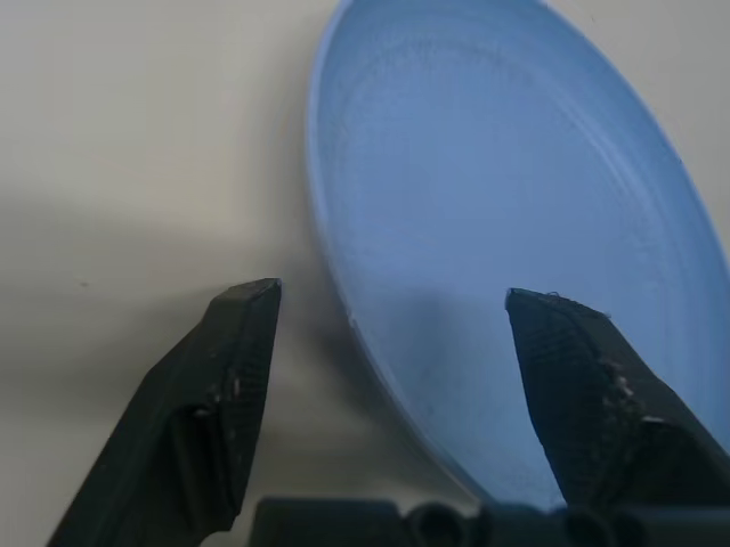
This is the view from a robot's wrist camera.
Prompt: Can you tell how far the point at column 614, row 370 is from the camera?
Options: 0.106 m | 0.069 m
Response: 0.069 m

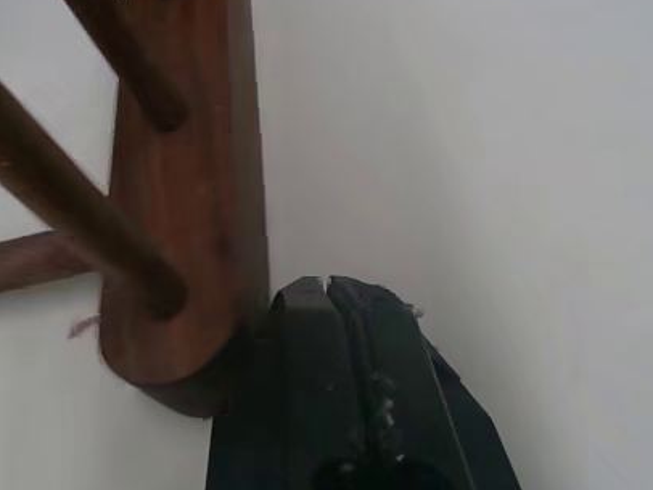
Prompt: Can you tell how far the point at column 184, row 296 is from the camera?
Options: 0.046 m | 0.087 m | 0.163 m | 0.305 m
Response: 0.087 m

